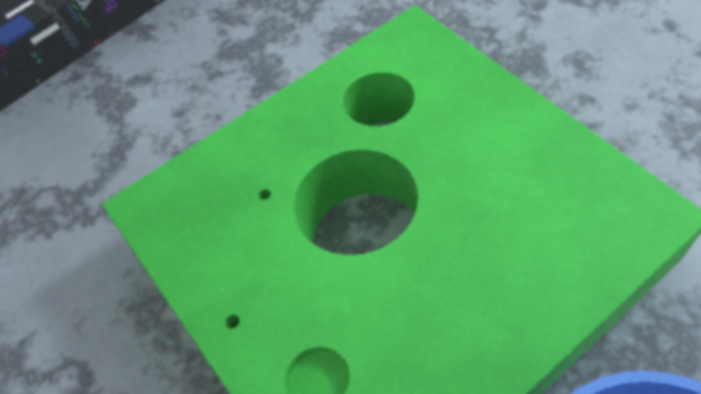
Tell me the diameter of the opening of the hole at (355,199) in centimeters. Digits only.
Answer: 5
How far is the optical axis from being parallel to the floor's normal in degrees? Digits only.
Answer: 35
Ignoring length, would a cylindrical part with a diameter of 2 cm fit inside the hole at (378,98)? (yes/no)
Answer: yes
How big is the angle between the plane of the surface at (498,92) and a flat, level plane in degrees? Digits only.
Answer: 0
